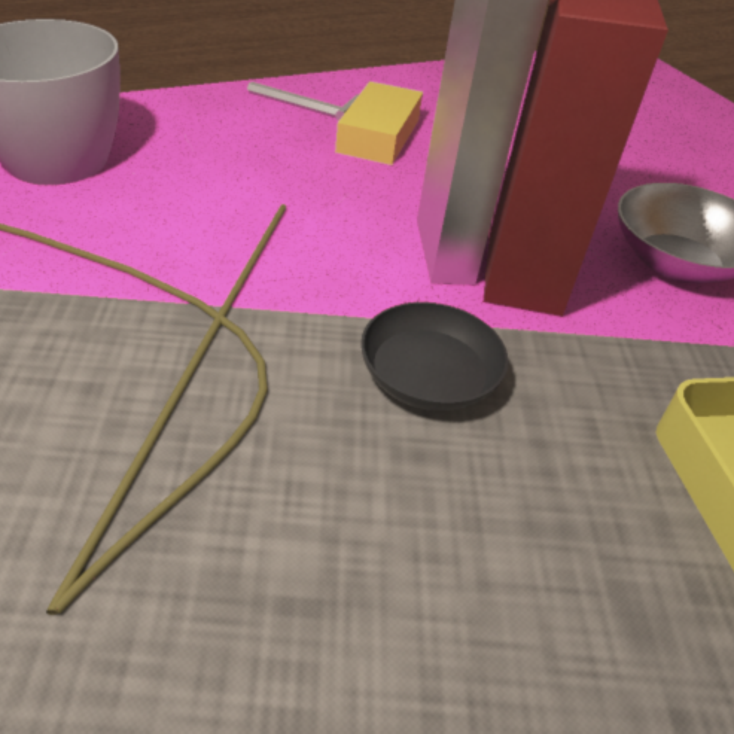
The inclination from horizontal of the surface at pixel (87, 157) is 71 deg.
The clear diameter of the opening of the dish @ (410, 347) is 0.066 meters.
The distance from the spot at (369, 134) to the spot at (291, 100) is 0.095 meters.
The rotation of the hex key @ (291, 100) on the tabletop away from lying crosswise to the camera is 25 deg.
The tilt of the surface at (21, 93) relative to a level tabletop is 89 deg.
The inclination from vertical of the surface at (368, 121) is 89 deg.
